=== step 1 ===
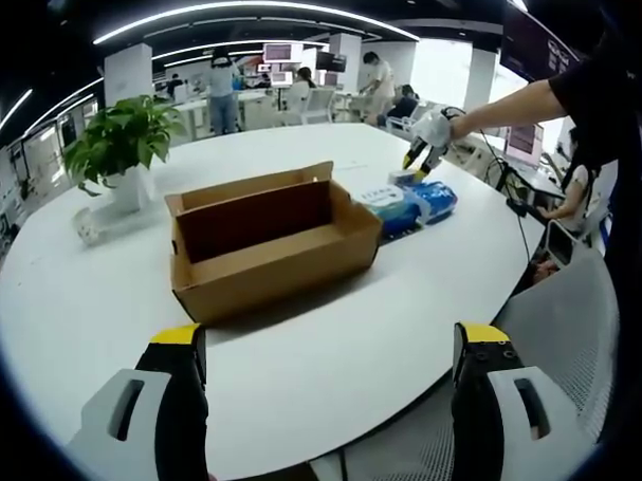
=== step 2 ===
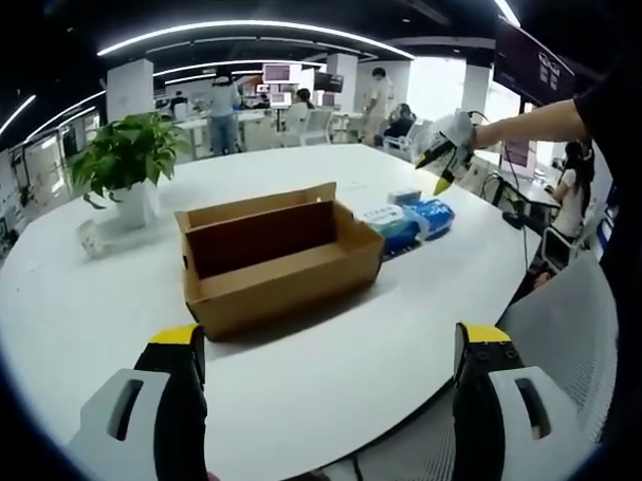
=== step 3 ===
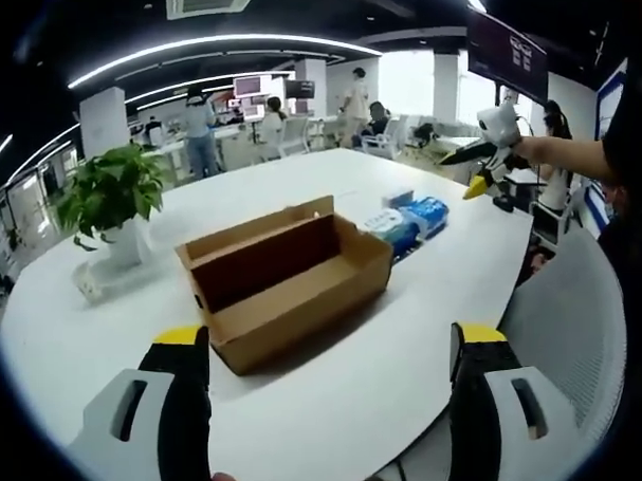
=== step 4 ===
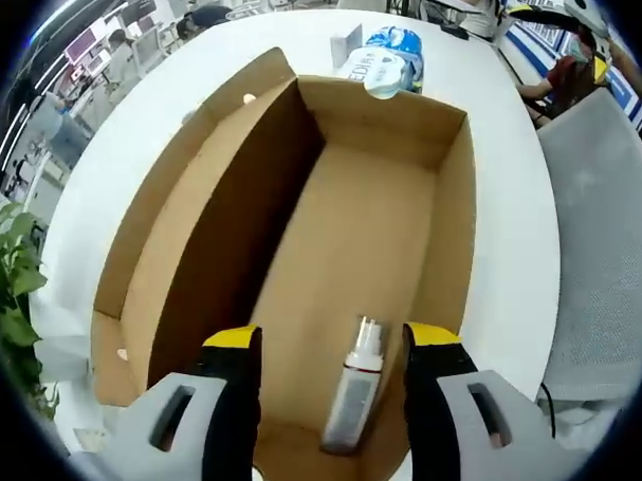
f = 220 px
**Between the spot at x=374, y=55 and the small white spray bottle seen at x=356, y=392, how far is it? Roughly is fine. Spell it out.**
Thirty-four centimetres

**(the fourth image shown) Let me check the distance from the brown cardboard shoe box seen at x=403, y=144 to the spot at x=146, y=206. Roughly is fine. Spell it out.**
Twenty-nine centimetres

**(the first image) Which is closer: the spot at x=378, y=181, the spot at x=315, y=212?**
The spot at x=315, y=212

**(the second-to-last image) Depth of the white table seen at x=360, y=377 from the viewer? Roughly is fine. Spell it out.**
Twenty-five centimetres

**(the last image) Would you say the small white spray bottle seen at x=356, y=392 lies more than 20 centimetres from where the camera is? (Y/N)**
N

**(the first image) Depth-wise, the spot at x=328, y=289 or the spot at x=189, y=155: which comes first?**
The spot at x=328, y=289

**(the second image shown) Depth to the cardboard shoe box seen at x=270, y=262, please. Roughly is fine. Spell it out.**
Forty-one centimetres

